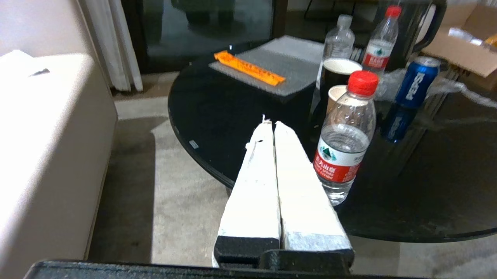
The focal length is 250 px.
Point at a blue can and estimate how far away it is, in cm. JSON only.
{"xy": [423, 69], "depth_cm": 58.3}
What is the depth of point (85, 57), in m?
0.827
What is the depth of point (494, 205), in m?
0.411
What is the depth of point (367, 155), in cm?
50.1
